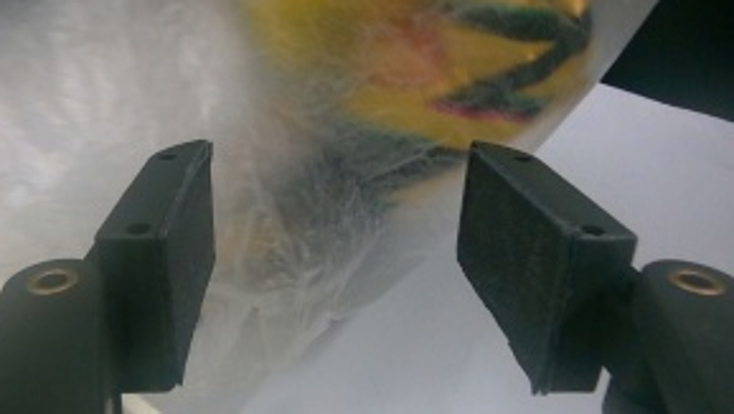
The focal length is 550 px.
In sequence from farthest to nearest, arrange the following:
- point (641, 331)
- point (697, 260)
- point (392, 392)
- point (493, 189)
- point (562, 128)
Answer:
point (562, 128), point (697, 260), point (392, 392), point (493, 189), point (641, 331)

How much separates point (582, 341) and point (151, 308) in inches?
2.51

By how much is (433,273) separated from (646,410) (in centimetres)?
23.7

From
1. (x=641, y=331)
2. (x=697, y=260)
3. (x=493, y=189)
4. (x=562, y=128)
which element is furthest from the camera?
(x=562, y=128)

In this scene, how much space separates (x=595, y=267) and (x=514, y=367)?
0.692ft

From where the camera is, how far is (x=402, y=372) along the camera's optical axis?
0.871 ft

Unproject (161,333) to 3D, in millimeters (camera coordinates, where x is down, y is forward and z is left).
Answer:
(19, 79, 31)

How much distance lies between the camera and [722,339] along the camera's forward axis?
0.066 metres

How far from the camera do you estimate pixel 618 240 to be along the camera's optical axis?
0.261 feet

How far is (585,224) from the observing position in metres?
0.082

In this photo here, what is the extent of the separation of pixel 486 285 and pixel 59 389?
0.075 m

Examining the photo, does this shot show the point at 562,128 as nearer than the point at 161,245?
No

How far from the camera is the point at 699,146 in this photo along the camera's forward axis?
0.432 m

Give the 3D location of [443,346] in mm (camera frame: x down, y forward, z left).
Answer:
(69, 279, -37)

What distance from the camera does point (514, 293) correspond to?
9.6 centimetres

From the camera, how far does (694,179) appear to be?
1.322ft

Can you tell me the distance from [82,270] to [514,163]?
0.075 metres

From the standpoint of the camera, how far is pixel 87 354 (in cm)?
5.8

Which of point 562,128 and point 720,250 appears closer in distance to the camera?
point 720,250

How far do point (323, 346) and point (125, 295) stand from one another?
0.200 metres

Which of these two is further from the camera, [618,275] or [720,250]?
[720,250]

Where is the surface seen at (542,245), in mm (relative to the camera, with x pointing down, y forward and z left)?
(6, 86, -26)

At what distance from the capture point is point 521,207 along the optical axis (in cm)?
9.3
